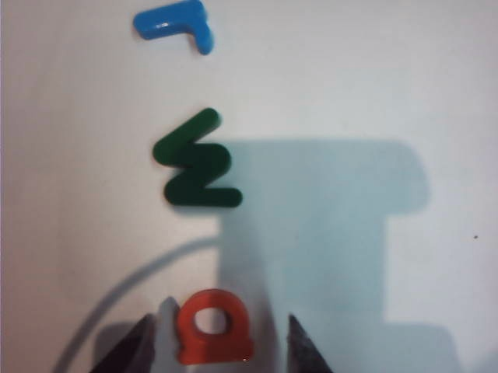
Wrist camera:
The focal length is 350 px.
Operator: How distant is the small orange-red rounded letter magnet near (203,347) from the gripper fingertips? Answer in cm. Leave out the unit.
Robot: 2.0
